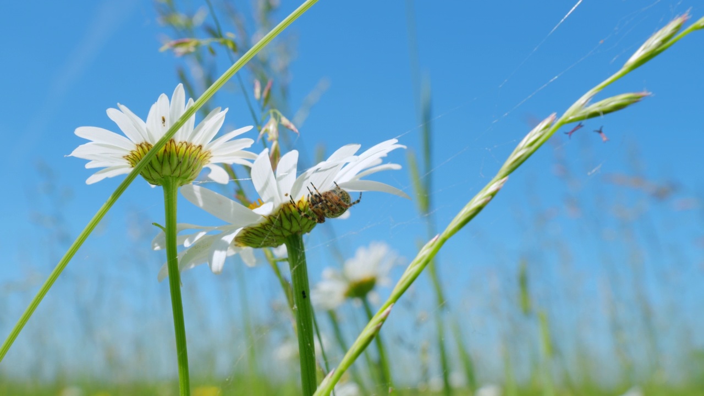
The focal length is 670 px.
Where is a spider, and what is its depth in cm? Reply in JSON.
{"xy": [326, 203], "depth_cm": 12.0}
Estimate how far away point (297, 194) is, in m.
0.12
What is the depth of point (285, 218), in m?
0.12
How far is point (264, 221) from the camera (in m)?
0.12
